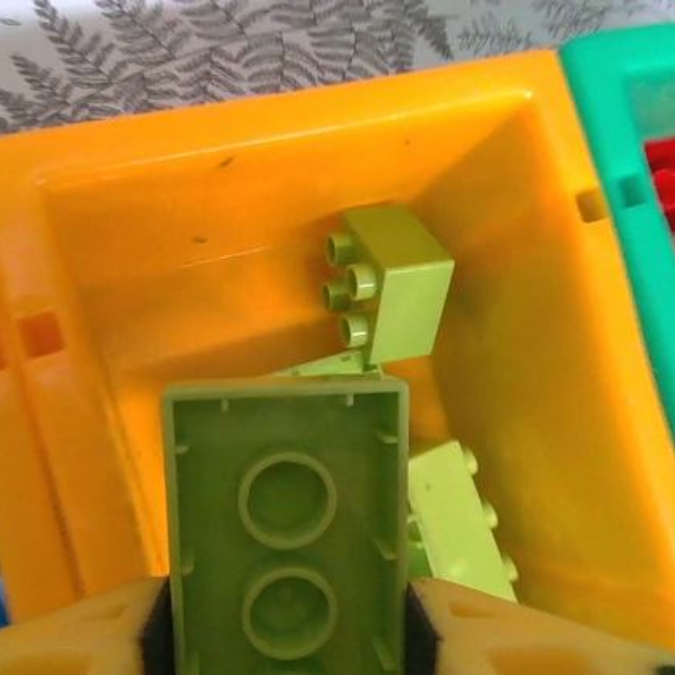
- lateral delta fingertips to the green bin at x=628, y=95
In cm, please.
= 7.4 to the right
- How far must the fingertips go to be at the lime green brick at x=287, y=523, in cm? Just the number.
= 1.5
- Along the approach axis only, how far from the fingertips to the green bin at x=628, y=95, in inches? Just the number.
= 3.0
